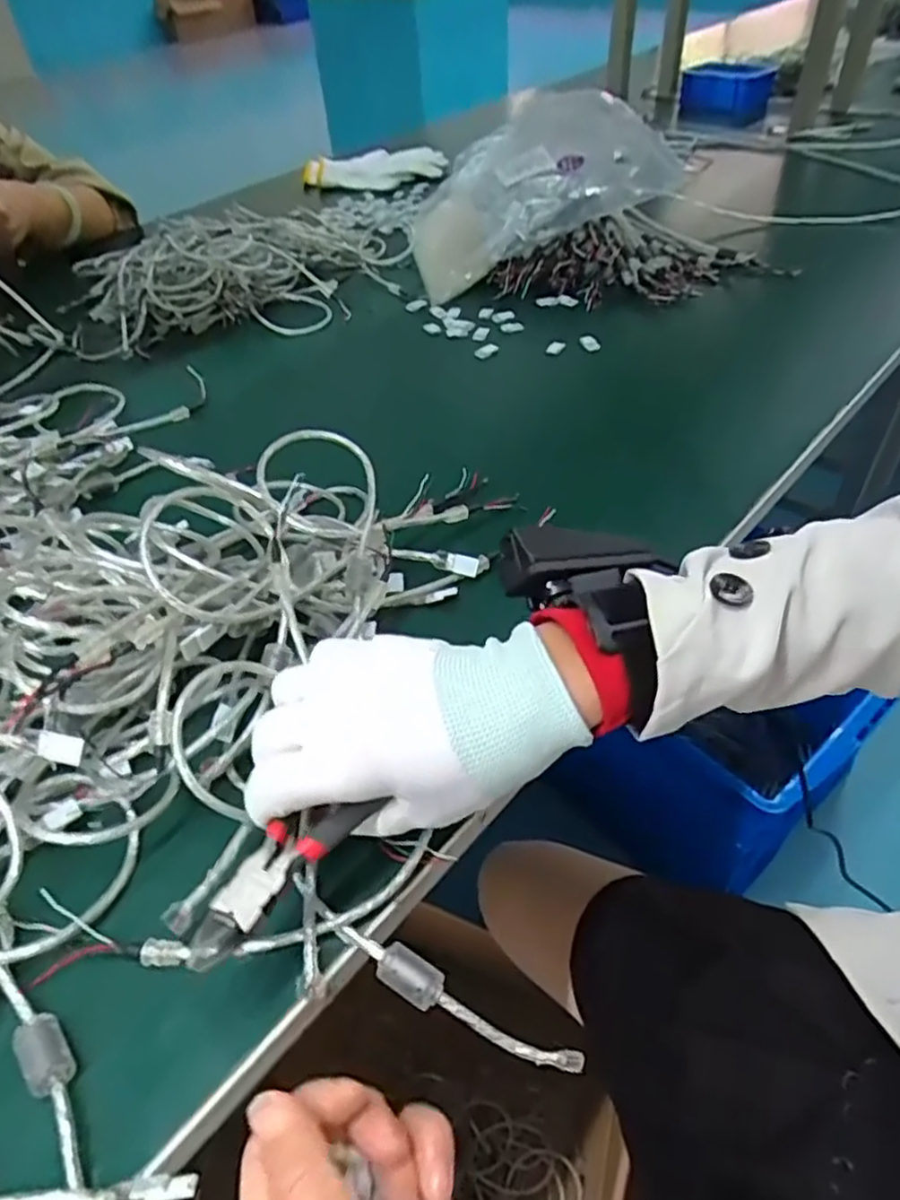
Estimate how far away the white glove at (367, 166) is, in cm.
109.4
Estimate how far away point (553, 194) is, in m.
0.731
